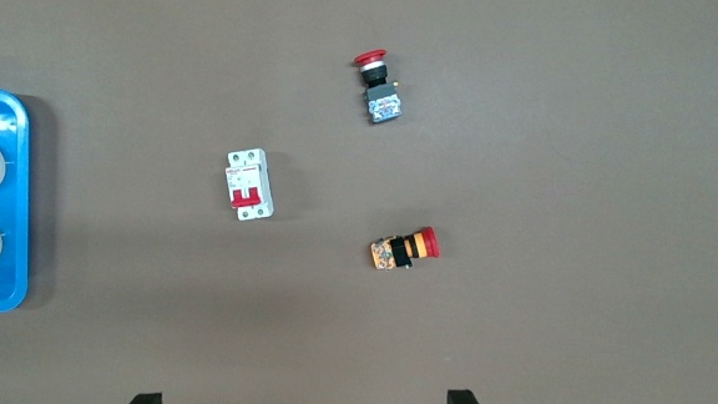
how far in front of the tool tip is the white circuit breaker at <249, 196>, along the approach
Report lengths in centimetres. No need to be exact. 36 centimetres
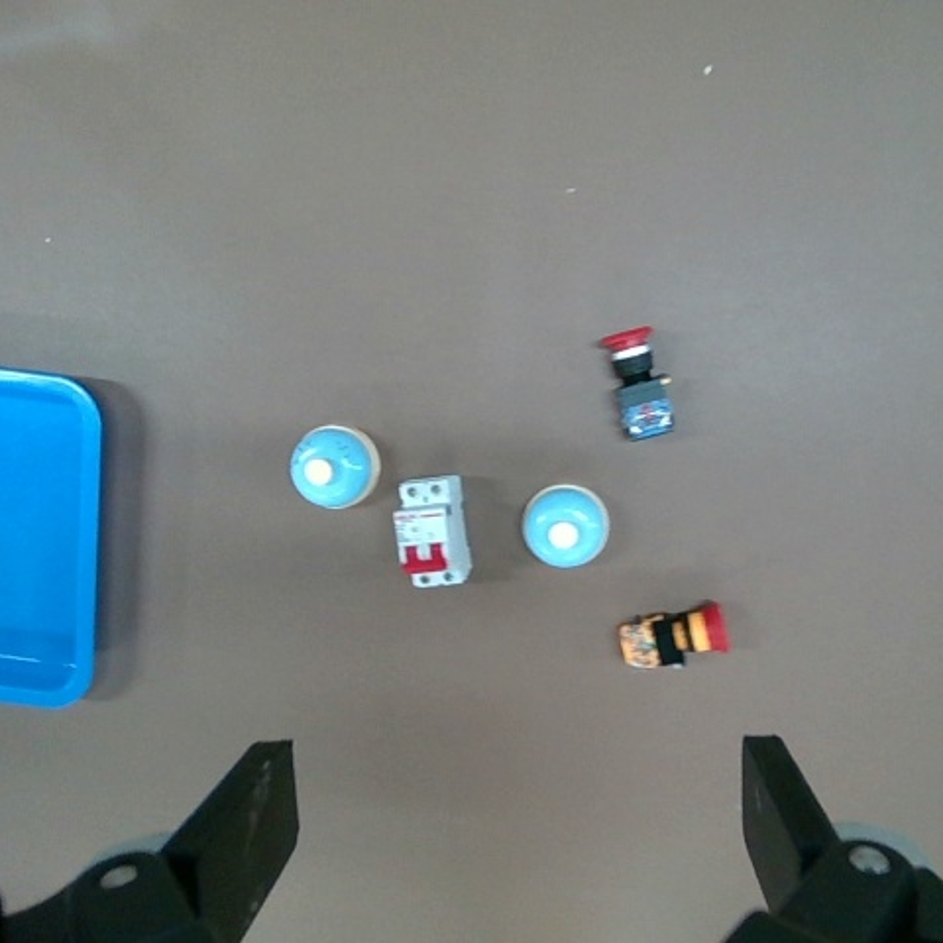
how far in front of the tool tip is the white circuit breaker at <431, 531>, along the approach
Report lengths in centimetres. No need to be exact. 36 centimetres
